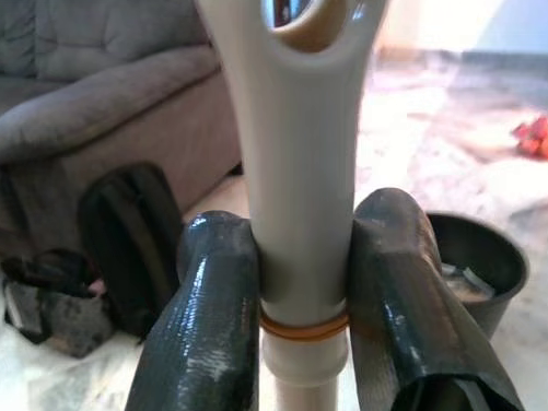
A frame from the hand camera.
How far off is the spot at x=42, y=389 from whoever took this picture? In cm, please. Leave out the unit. 97.6
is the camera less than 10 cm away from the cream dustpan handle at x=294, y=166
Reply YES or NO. YES.
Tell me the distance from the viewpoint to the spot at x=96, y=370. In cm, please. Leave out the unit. 101.3
